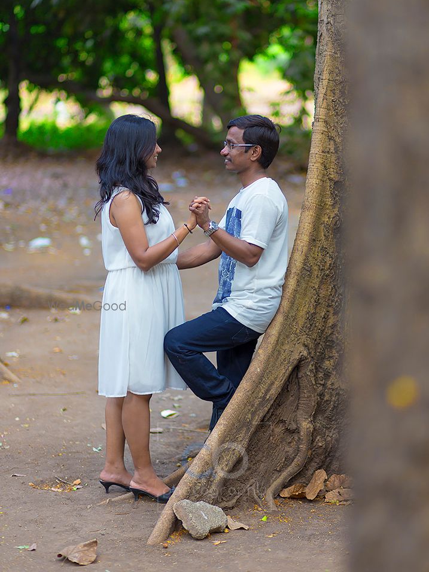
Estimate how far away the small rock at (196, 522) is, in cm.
666.8
